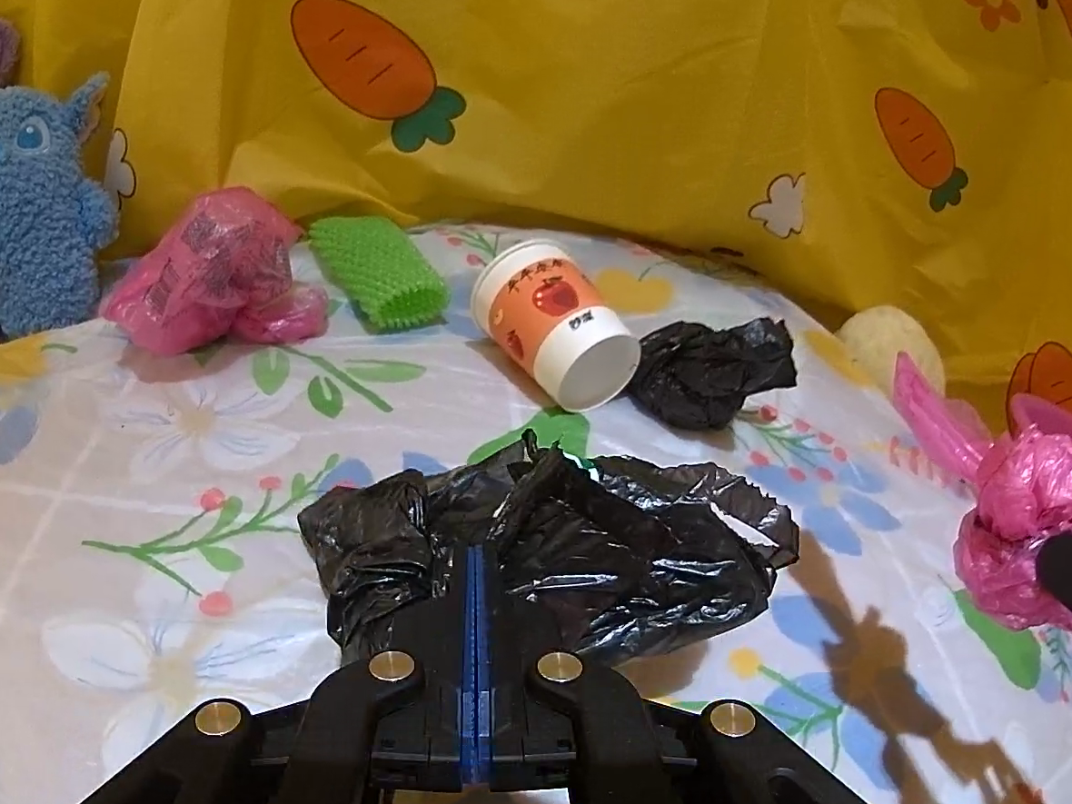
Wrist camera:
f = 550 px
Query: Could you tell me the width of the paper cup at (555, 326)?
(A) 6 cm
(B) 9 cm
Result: A
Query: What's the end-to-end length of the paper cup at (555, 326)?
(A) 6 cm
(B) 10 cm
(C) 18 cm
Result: B
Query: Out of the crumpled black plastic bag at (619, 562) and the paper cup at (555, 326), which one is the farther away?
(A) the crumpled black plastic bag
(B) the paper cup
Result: B
